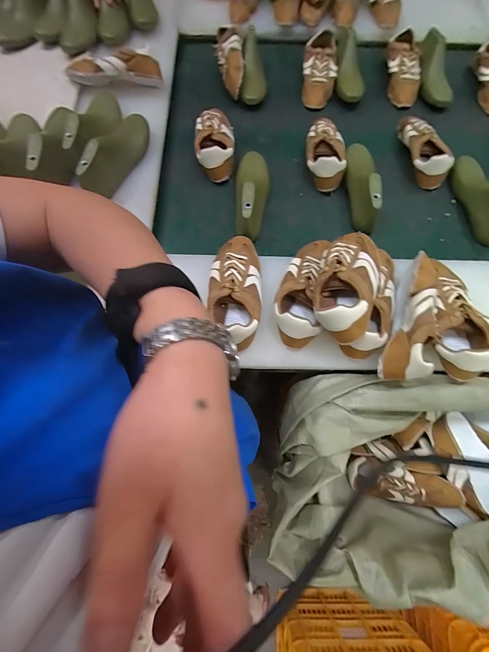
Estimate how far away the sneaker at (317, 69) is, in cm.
83.4
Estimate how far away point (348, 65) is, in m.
0.771
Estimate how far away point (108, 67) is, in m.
0.679
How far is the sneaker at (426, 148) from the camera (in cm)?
74.8
